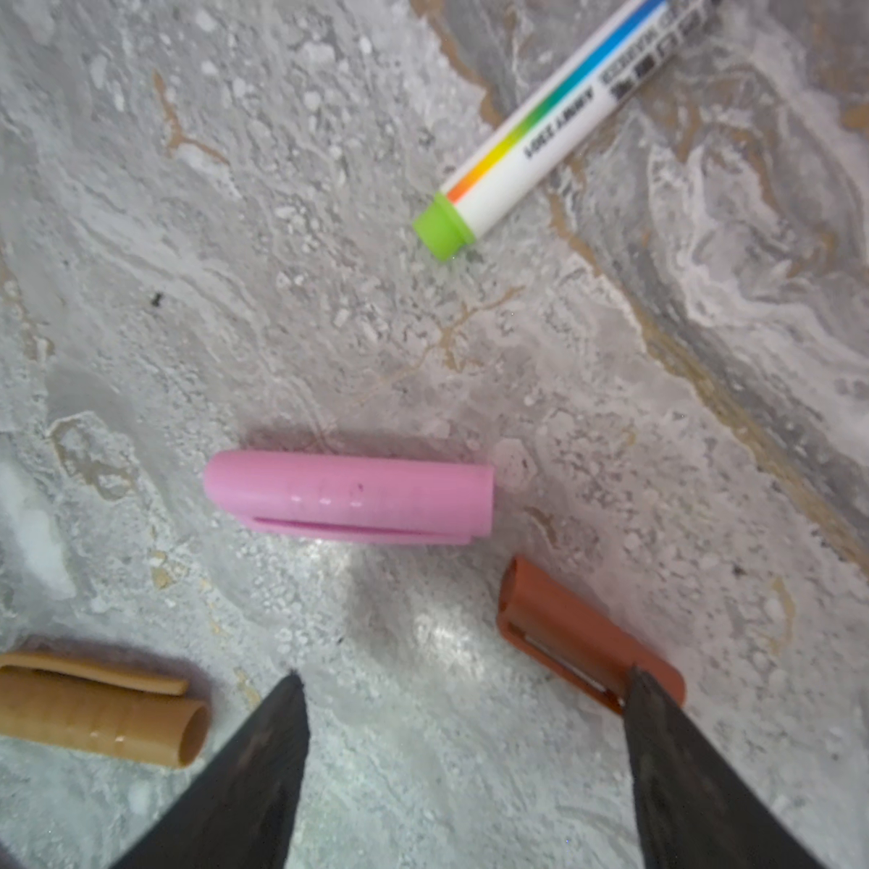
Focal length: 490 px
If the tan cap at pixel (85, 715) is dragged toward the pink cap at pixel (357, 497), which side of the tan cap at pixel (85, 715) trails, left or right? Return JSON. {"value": "left"}
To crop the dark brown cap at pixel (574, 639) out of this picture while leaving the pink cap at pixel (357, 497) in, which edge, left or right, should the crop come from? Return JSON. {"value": "right"}
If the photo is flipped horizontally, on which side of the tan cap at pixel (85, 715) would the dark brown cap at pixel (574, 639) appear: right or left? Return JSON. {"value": "left"}
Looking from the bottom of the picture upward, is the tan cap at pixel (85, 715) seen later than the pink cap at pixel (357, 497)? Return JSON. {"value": "no"}
